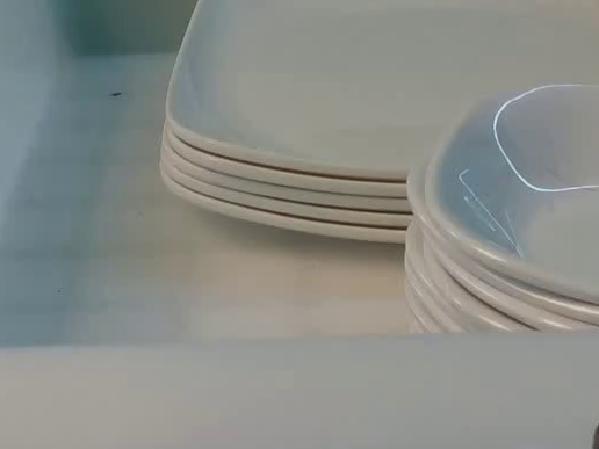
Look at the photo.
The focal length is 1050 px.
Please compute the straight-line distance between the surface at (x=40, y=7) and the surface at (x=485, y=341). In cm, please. Roughly 46.3 cm in a straight line.
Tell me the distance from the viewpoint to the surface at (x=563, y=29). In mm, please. Maybe 507 mm.
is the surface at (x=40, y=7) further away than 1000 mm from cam no
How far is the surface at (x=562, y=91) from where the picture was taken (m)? Roughly 0.347 m from the viewpoint.
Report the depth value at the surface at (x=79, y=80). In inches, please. Maybe 23.1 in.
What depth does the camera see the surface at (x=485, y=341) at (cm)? 15.6 cm or so.
